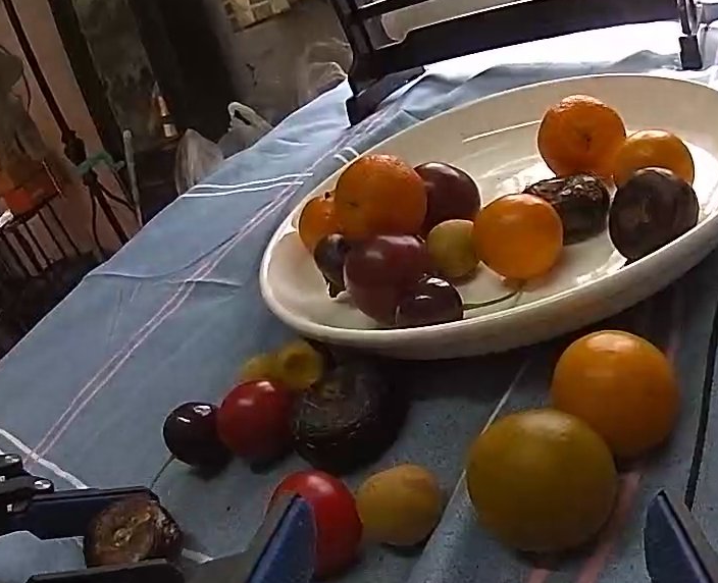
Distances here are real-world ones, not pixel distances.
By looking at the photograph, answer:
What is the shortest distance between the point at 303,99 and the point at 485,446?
53.64 inches

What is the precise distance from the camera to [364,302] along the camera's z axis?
0.26 m

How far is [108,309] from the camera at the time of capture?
0.48 metres

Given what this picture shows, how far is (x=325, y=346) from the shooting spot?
0.26 m

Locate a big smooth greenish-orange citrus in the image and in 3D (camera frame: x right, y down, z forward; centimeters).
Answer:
[543, 481], at (4.3, 4.6, 14.2)

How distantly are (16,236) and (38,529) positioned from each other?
360.4 cm

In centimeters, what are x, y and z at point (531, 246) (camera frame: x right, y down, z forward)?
(6.8, -1.9, 24.4)

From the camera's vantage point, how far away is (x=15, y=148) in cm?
253.0

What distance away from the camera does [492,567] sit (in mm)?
157

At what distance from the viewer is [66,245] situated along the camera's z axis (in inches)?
121.90

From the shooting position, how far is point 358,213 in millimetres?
276

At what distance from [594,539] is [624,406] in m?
0.04

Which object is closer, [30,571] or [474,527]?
[474,527]

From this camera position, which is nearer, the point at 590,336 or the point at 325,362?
the point at 590,336

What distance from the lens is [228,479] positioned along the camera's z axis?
0.807ft

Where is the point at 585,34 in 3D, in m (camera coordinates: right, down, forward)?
(0.234, -0.286, 0.612)

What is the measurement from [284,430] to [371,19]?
0.56 m
